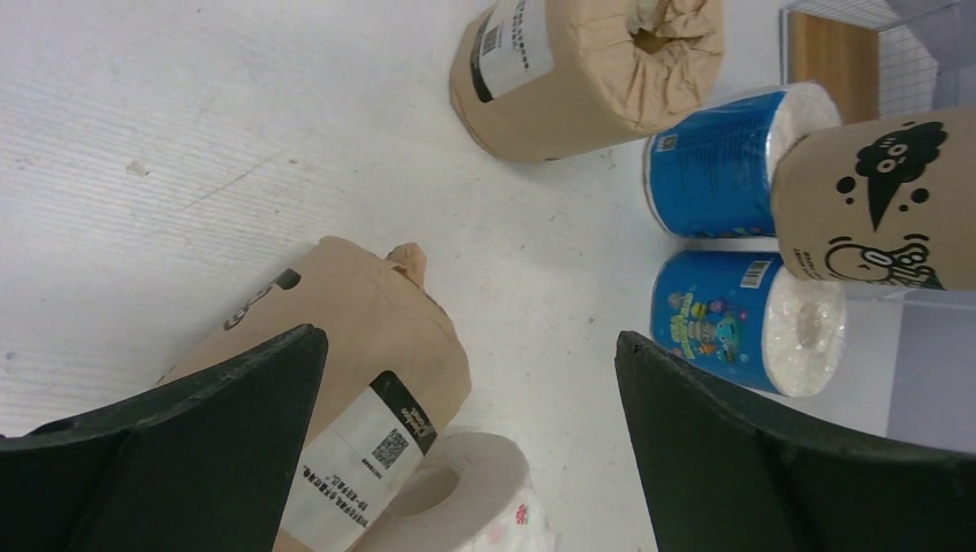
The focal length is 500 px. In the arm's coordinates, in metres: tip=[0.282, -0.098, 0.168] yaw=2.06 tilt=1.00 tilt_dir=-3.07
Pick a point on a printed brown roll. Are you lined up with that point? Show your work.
Printed brown roll: pixel (872, 183)
Going straight down, the gripper lands at: (391, 322)
Gap right in the image ≈ 0.255 m
Gap up in the image ≈ 0.073 m
Image right, in the arm's axes = (cos(yaw), sin(yaw)) = (cos(2.06), sin(2.06)) = (-0.470, 0.883)
Image up, in the arm's axes = (-sin(yaw), cos(yaw)) = (-0.883, -0.470)
Move = gap right · image right + gap up · image up = 0.255 · (-0.470, 0.883) + 0.073 · (-0.883, -0.470) = (-0.184, 0.191) m
Target = tip + move = (0.282, -0.098) + (-0.184, 0.191) = (0.098, 0.093) m
Distance to move = √((-0.184)² + 0.191²) = 0.265 m
Lined up (within 0.02 m)? 0.265 ≥ 0.02, so no
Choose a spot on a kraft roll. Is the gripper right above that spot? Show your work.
Kraft roll: pixel (571, 86)
Going straight down, the gripper lands at: (391, 322)
Gap right in the image ≈ 0.089 m
Gap up in the image ≈ 0.112 m
Image right, in the arm's axes = (cos(yaw), sin(yaw)) = (cos(2.06), sin(2.06)) = (-0.470, 0.883)
Image up, in the arm's axes = (-sin(yaw), cos(yaw)) = (-0.883, -0.470)
Move = gap right · image right + gap up · image up = 0.089 · (-0.470, 0.883) + 0.112 · (-0.883, -0.470) = (-0.141, 0.026) m
Target = tip + move = (0.282, -0.098) + (-0.141, 0.026) = (0.141, -0.072) m
Distance to move = √((-0.141)² + 0.026²) = 0.143 m
Lined up (within 0.02 m)? 0.143 ≥ 0.02, so no
